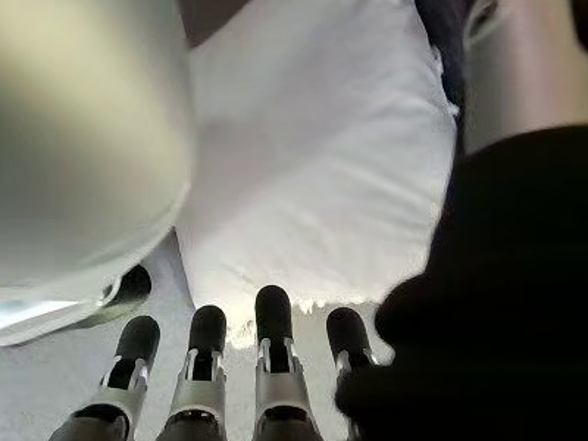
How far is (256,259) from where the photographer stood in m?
0.464

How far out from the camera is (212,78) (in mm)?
455

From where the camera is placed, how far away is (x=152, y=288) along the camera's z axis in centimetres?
54.5

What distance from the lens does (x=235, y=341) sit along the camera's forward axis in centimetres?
53.6

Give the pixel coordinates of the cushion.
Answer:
[316,166]

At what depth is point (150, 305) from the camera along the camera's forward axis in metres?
0.544
